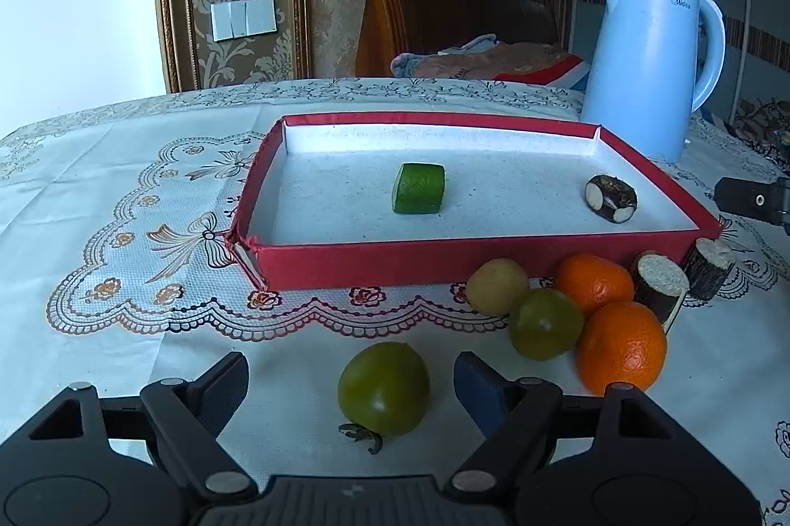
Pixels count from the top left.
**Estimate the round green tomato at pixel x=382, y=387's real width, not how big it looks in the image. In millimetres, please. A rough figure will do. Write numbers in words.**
thirty-three millimetres

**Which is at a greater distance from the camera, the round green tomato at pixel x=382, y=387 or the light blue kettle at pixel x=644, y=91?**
the light blue kettle

